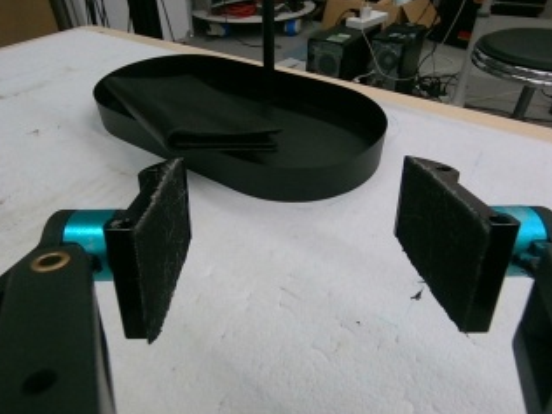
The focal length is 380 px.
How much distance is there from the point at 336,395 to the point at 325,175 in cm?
14.2

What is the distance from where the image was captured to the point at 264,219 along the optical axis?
26.3cm

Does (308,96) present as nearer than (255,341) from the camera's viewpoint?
No

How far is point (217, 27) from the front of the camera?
2.77 meters

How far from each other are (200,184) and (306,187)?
84 millimetres

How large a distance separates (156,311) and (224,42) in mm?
2878

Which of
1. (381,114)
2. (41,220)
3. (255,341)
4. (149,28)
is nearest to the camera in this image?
(255,341)

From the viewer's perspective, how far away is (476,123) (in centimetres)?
37.1

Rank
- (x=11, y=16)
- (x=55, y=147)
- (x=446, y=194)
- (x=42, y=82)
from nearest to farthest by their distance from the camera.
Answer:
(x=446, y=194) → (x=55, y=147) → (x=42, y=82) → (x=11, y=16)

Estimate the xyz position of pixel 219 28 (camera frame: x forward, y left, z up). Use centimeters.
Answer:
(277.8, 42.0, 131.6)

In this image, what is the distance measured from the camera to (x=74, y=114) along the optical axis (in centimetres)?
39.1

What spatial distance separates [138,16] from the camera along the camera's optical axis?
1511mm

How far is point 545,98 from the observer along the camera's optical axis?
1.88 m

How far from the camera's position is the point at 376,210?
27.0 centimetres

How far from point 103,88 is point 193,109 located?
0.14 meters

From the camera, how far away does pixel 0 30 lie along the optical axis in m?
1.68

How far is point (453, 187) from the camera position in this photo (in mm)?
92

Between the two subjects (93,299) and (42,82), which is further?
(42,82)

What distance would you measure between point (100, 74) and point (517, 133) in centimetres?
48.0

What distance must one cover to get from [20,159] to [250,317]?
0.26 meters

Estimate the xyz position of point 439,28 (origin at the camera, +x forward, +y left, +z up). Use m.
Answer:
(2.471, -1.054, 1.152)

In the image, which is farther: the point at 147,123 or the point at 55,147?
the point at 55,147

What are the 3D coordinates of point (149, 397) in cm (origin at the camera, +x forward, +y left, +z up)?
(17.0, 5.8, -8.6)
